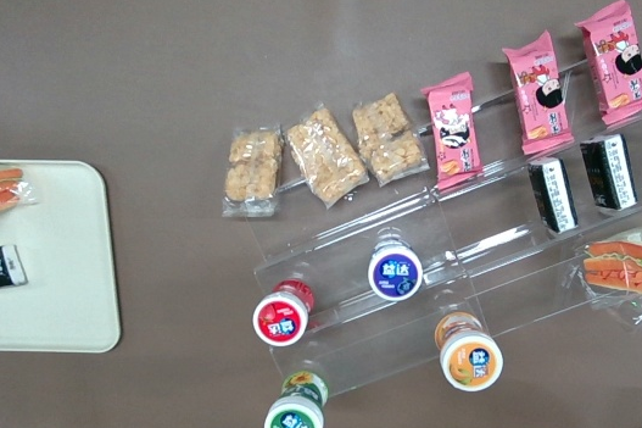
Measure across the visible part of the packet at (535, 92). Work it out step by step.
True size: about 5.1 cm
Opposite edges: (515, 97), (559, 88)
Size in pixels = sqrt((559 - 515)^2 + (97 - 88)^2) = 45 px
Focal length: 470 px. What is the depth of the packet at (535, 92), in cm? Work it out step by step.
Depth = focal length * true size / size in pixels = 470 * 5.1 / 45 = 53.3 cm
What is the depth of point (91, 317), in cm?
66.4
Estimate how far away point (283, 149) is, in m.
0.605
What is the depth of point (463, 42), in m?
0.578
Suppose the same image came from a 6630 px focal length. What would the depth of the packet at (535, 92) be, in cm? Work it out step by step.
Depth = focal length * true size / size in pixels = 6630 * 5.1 / 45 = 751.4 cm
